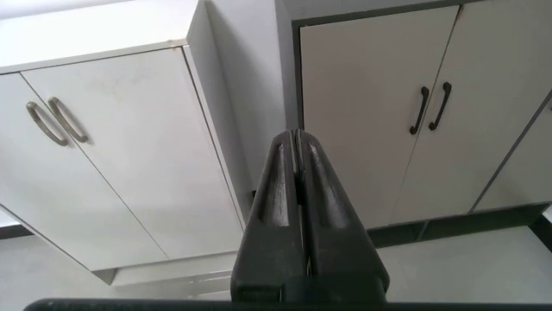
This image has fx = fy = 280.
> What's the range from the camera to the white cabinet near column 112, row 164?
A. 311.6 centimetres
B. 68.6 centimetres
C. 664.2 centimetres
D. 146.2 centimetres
B
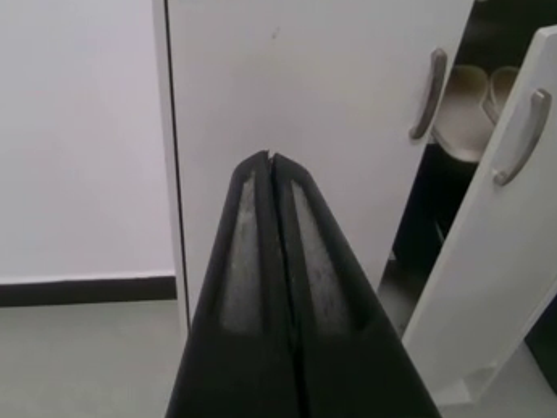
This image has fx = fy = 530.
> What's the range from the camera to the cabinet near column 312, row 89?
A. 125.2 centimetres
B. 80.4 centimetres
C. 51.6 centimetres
C
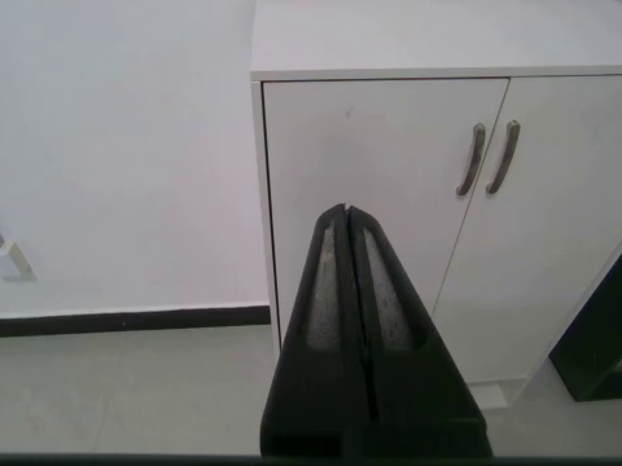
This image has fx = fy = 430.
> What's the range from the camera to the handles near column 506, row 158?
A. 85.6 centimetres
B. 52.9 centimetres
B
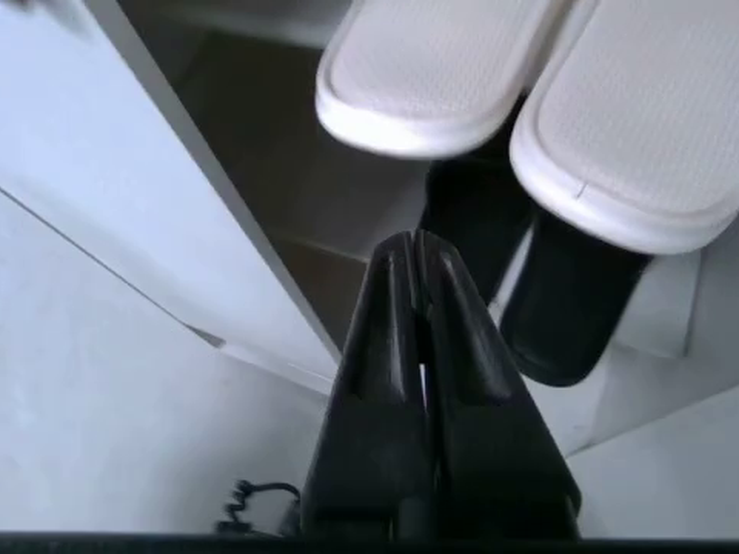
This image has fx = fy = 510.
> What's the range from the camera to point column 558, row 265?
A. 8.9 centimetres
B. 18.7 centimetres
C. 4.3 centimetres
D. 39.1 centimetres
D
